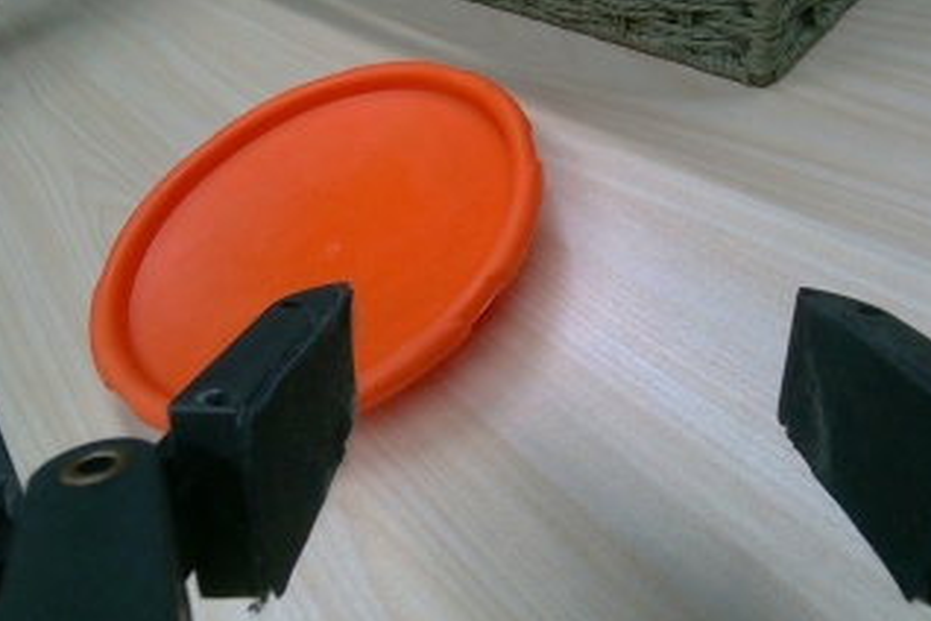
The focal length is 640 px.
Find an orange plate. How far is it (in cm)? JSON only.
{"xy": [367, 183], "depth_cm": 22.4}
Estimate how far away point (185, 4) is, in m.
0.393
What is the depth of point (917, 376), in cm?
7.0
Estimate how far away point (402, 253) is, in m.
0.200
